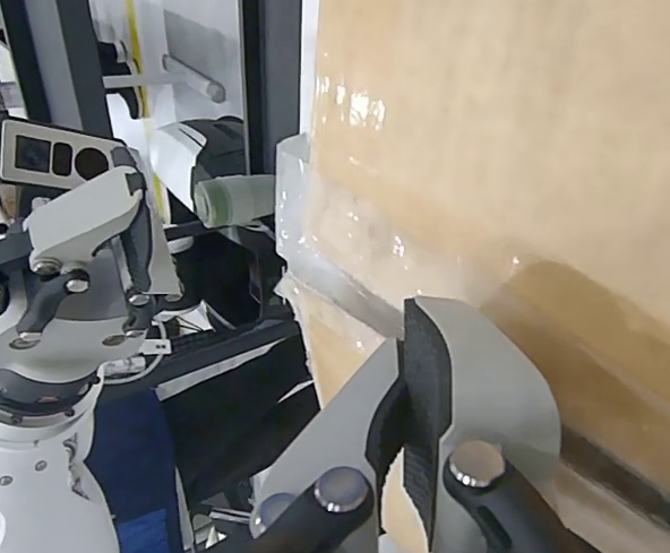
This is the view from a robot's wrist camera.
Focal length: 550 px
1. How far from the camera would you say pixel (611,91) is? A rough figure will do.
From the lens, pixel (611,91) is about 9 centimeters away.
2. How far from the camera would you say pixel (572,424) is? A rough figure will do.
From the lens, pixel (572,424) is about 11 centimeters away.
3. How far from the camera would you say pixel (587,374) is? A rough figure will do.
From the lens, pixel (587,374) is about 10 centimeters away.
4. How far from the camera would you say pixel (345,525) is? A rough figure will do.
From the lens, pixel (345,525) is about 8 centimeters away.
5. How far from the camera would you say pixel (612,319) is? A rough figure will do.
From the lens, pixel (612,319) is about 10 centimeters away.
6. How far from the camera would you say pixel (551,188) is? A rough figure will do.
From the lens, pixel (551,188) is about 10 centimeters away.
